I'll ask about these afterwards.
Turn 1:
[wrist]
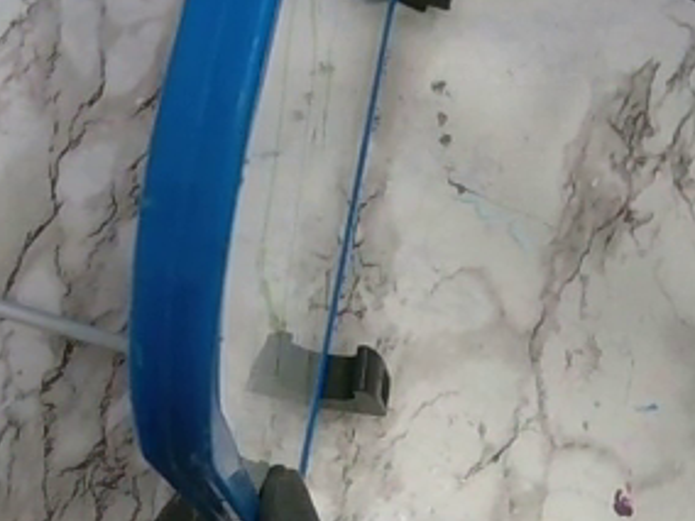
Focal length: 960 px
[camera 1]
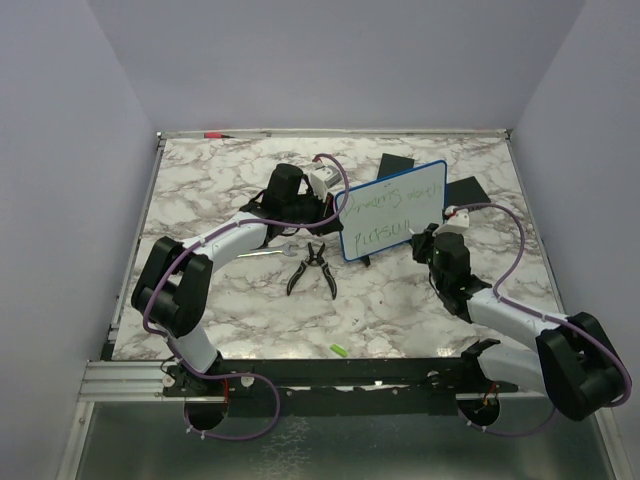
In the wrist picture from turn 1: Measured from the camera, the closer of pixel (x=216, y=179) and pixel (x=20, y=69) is pixel (x=216, y=179).
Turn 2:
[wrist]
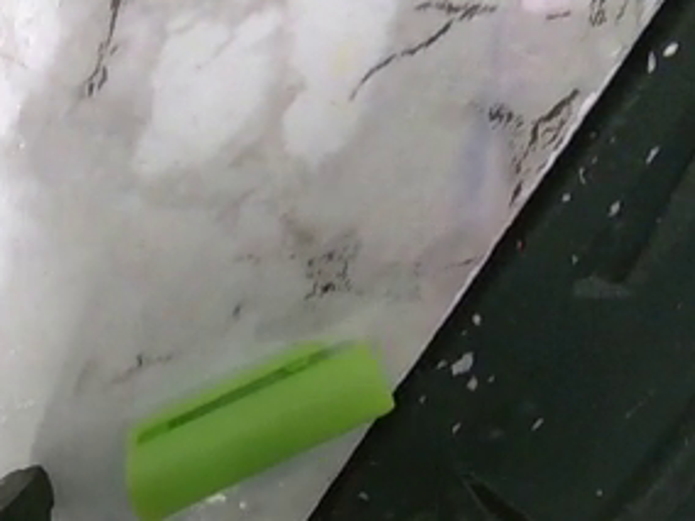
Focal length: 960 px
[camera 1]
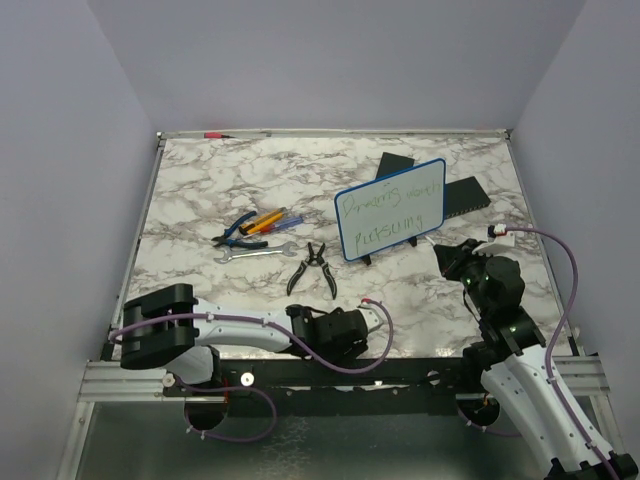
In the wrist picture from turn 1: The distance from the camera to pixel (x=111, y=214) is 0.272 m.
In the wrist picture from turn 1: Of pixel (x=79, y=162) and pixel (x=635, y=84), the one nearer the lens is pixel (x=79, y=162).
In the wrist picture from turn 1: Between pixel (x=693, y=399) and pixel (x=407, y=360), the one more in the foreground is pixel (x=407, y=360).
